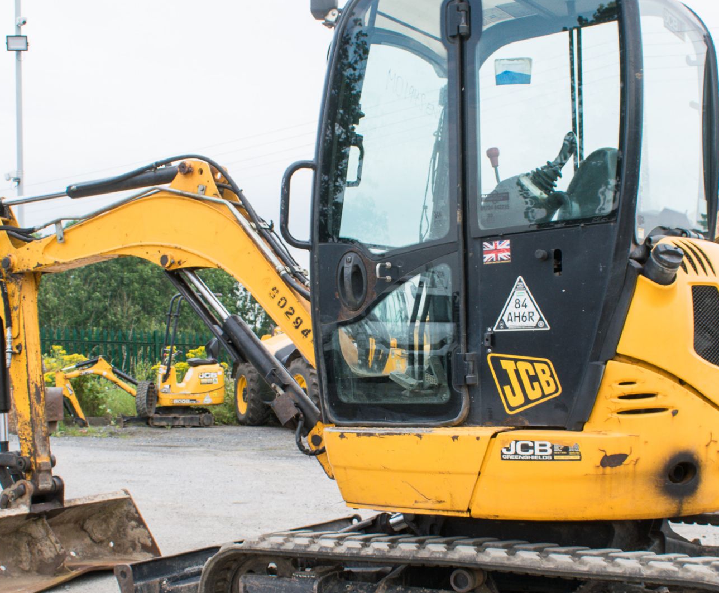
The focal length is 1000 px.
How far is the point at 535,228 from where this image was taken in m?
3.89

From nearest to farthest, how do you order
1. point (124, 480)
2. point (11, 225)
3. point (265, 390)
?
point (11, 225)
point (124, 480)
point (265, 390)

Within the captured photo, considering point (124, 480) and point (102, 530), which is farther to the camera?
point (124, 480)

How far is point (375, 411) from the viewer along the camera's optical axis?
4278 millimetres

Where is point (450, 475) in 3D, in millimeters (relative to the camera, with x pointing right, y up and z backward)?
(363, -713, -3948)

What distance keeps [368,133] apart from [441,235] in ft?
1.98

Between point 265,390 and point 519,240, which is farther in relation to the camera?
point 265,390

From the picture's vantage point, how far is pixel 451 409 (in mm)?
4038

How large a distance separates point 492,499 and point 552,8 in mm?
1958

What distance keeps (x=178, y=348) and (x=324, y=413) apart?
20241mm

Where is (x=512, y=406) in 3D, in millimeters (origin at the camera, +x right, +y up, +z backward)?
(600, -434, -3902)

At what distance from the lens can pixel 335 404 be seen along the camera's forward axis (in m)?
4.43

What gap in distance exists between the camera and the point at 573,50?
3909mm

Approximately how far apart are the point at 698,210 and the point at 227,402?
49.1ft

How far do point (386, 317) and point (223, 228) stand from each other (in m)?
1.36

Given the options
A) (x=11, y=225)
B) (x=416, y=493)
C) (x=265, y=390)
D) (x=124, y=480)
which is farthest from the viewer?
(x=265, y=390)

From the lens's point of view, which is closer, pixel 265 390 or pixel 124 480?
pixel 124 480

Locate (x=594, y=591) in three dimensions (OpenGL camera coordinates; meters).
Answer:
(0.88, -1.10, -3.66)

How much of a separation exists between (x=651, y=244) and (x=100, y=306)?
4998 centimetres

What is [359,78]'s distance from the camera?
14.4 feet

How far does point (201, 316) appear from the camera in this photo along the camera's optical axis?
224 inches

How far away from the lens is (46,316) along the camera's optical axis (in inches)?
2029

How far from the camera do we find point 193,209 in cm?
534
